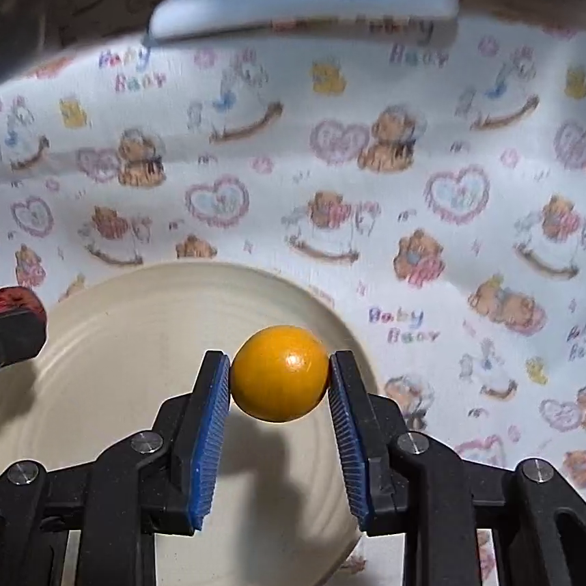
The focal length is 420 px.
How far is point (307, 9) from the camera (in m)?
0.150
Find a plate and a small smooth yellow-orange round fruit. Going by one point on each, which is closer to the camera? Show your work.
Plate: at (128, 341), depth ≈ 21.3 cm
Small smooth yellow-orange round fruit: at (280, 371), depth ≈ 10.8 cm
Comparison: 10.8 < 21.3
Closer: small smooth yellow-orange round fruit
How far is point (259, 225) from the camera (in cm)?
23.6
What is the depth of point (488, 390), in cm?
17.6
